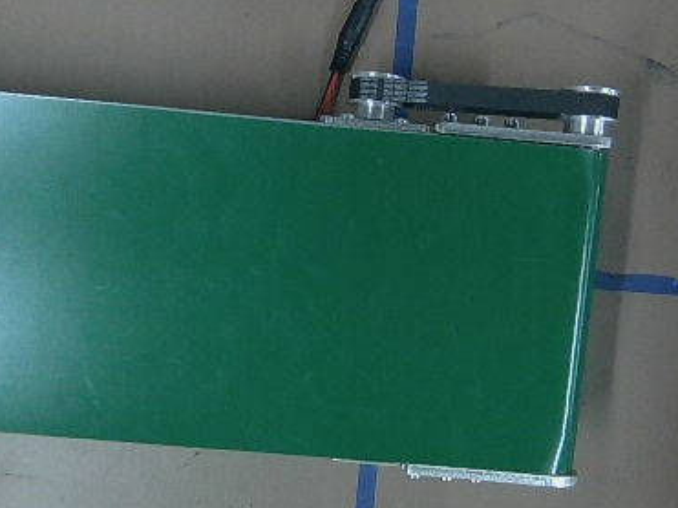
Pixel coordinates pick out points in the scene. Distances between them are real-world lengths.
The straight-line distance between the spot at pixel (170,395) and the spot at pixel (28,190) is 11.2 cm.
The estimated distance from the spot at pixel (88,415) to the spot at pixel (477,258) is 19.2 cm.
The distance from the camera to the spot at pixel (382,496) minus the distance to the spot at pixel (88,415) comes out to 6.8 cm.
